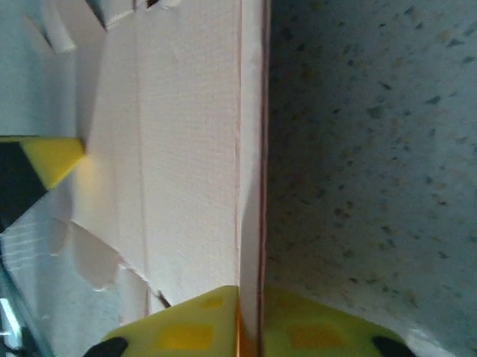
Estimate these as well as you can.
**Question:** How far forward of the tool tip is the cardboard seen at (161, 200), along the tool axis?
**Answer:** 8.0cm.

**Question:** Please say if the cardboard seen at (161, 200) is on the left or right of the tool.
**Answer:** Left.

